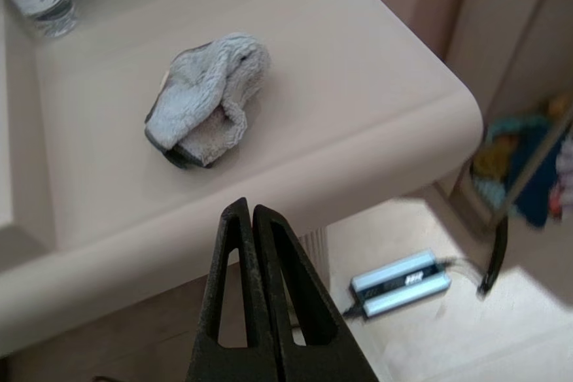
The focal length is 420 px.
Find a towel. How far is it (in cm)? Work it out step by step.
Position in the image: (197, 124)
Edge pixels: (176, 165), (237, 33)
Apparent size = √((237 - 176)² + (165 - 33)²) = 145 px
Actual size ≈ 11.6 cm
Distance = focal length · actual size / apparent size = 420 · 11.6 / 145 = 33.6 cm
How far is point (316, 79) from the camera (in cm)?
39.1
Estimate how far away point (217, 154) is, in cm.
35.3
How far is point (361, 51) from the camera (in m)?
0.393
